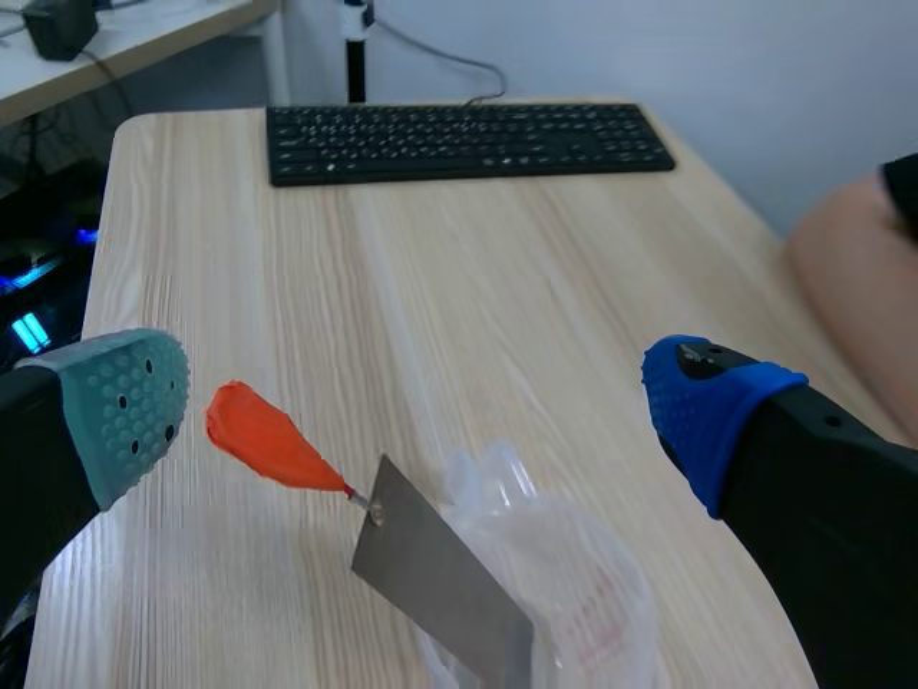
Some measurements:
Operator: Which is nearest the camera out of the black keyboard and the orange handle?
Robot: orange handle
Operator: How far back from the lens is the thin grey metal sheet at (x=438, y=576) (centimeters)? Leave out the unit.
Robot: 21
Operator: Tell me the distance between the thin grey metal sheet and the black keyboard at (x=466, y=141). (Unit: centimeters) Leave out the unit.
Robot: 46
